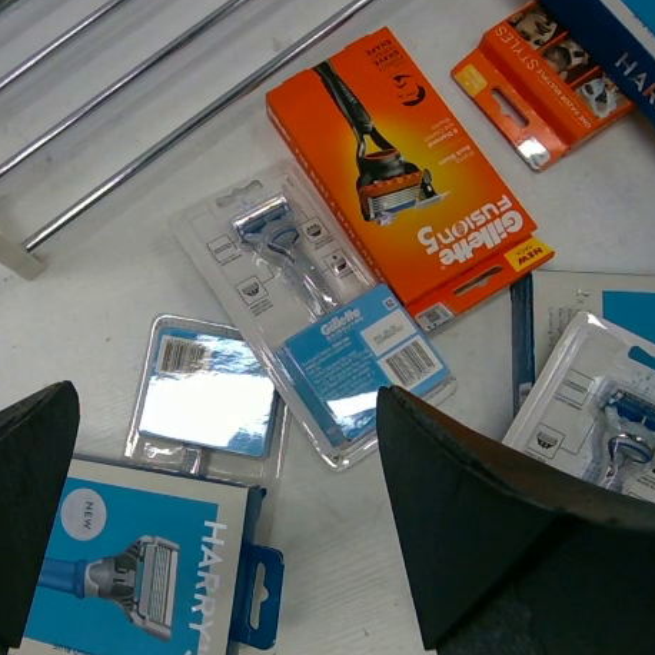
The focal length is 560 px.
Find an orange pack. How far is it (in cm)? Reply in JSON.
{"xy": [426, 209], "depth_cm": 36.0}
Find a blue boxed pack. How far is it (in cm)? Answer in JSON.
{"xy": [642, 29], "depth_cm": 33.6}
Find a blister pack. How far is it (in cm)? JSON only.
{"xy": [331, 333], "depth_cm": 33.9}
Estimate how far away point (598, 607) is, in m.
0.058
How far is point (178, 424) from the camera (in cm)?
34.9
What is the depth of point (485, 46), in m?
0.384
